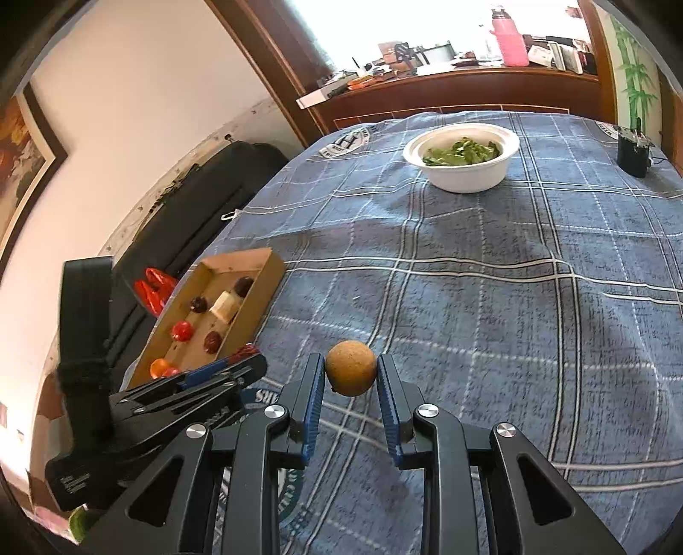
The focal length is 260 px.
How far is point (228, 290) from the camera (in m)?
0.376
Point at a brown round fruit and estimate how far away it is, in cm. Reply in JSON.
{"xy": [349, 361], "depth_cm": 11.2}
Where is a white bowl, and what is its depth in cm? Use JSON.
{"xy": [473, 178], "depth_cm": 24.6}
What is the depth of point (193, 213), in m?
1.083
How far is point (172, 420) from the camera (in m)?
0.084
